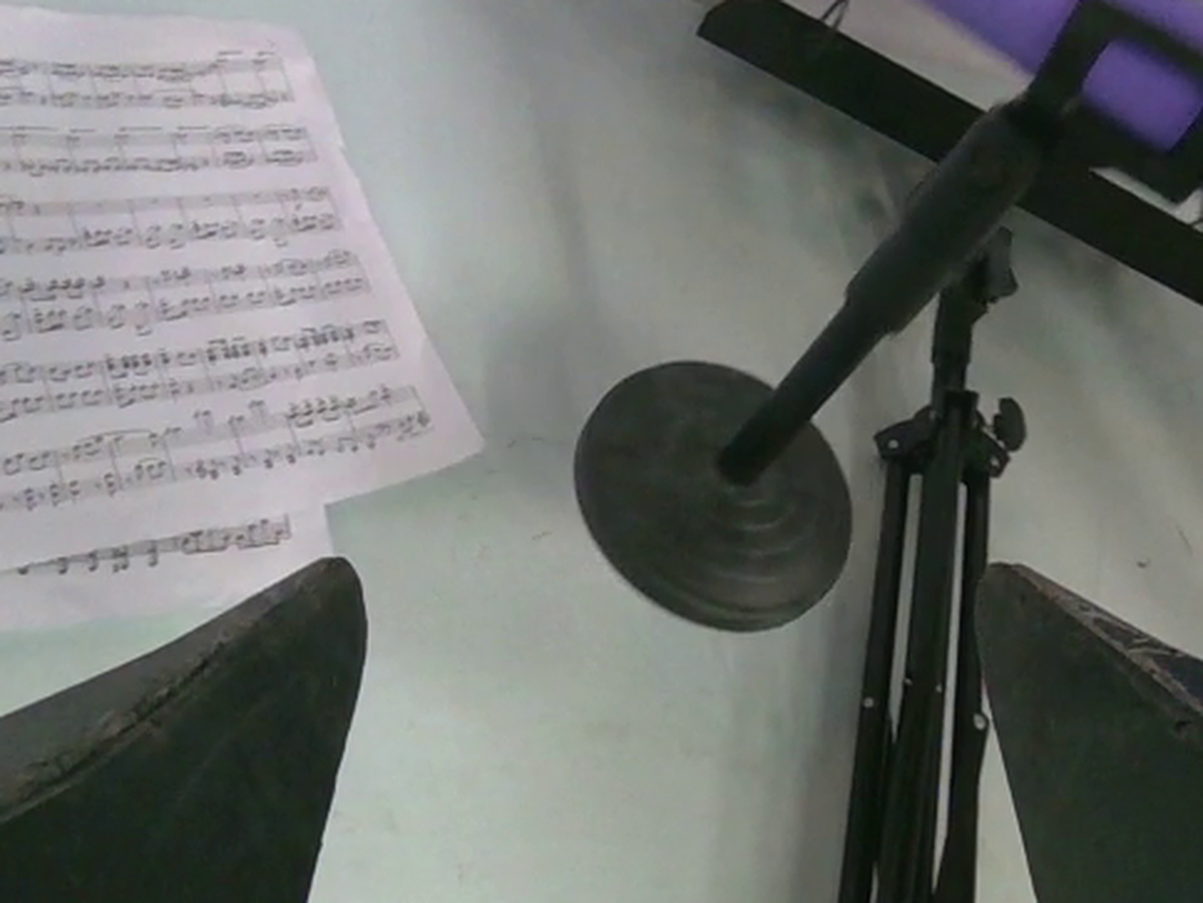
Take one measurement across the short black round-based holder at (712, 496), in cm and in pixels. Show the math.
Real size ~ 10.8 cm
Edge pixels: (602, 402), (825, 593)
Size in pixels = sqrt((825 - 602)**2 + (593 - 402)**2) = 294 px
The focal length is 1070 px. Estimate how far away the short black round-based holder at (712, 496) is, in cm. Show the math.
Depth = focal length * real size / size in pixels = 1070 * 10.8 / 294 = 39.3 cm
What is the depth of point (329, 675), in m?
0.135
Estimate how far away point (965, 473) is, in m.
0.546
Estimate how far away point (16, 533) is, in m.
0.382
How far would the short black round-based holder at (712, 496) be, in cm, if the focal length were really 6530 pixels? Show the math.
Depth = focal length * real size / size in pixels = 6530 * 10.8 / 294 = 239.9 cm
